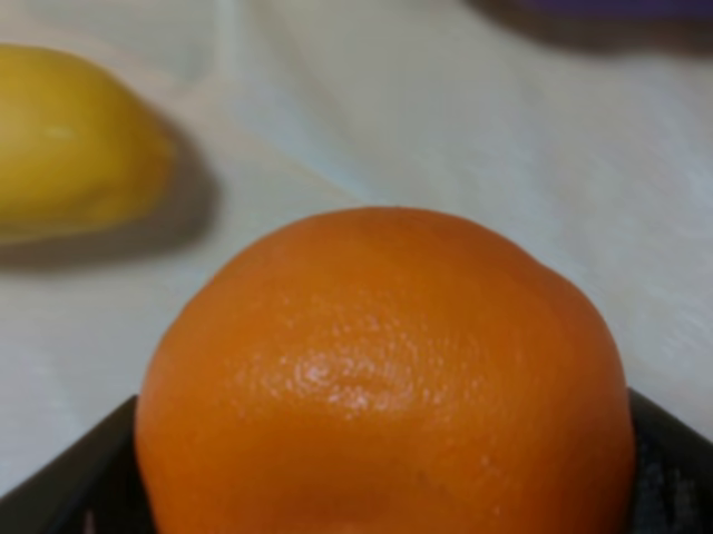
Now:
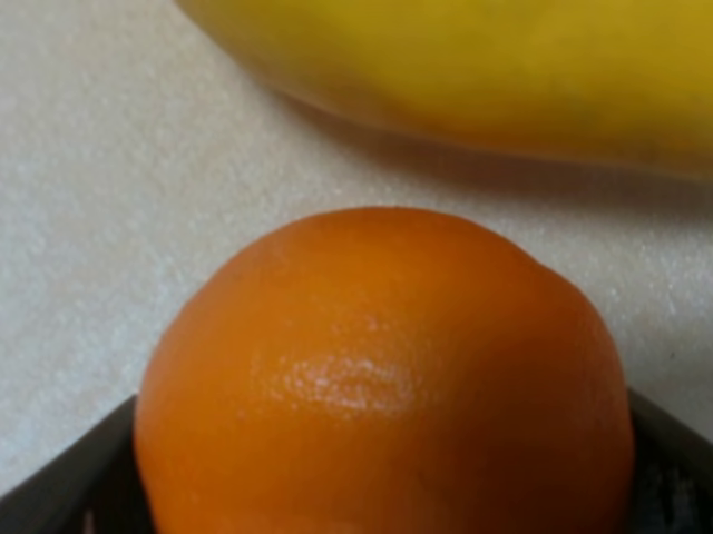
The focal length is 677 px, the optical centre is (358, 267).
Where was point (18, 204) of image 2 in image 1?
out of view
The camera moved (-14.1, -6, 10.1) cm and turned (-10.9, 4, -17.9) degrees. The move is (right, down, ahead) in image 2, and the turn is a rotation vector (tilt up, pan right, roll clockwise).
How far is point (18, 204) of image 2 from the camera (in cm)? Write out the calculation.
Match in image 1: out of view, so can't triangulate
Estimated depth ≈ 10.9 cm
